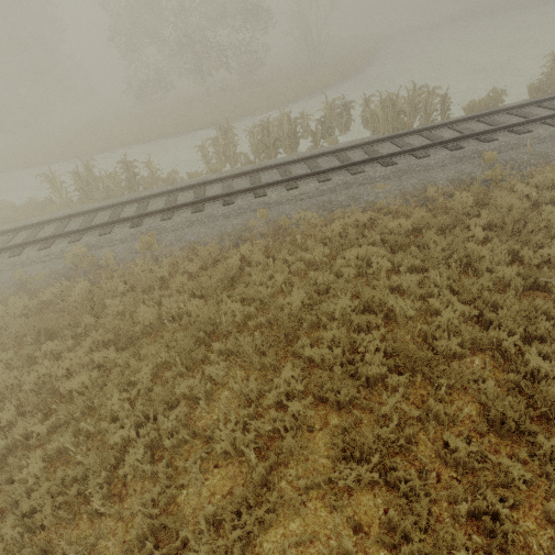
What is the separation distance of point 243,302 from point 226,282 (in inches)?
27.9

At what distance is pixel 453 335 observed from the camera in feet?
20.5

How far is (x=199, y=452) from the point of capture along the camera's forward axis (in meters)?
4.98

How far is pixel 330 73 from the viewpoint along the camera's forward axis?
29.3m

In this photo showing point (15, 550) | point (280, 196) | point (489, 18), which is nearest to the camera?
point (15, 550)

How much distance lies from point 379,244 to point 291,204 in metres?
2.95

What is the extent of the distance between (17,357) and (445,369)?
8.27m

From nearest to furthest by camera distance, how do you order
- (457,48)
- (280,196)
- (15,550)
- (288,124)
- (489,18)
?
1. (15,550)
2. (280,196)
3. (288,124)
4. (457,48)
5. (489,18)

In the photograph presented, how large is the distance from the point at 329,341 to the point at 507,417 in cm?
260

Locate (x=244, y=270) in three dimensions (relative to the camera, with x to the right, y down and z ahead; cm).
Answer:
(-86, -17, 890)

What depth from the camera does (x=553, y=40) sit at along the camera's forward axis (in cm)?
2523

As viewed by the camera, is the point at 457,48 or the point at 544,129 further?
the point at 457,48

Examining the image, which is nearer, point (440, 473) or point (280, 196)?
point (440, 473)

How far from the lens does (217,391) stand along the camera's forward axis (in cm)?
606

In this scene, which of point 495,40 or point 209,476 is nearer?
point 209,476

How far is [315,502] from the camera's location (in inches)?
177

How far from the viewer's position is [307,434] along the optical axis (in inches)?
205

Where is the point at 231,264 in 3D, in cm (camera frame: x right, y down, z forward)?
(-112, -32, 835)

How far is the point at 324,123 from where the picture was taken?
15.8m

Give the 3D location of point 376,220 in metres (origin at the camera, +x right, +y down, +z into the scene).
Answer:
(2.56, -1.50, 9.41)

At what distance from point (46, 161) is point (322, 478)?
2868 cm

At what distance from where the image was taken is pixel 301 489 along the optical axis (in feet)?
14.7

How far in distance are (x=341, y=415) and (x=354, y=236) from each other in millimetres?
4490
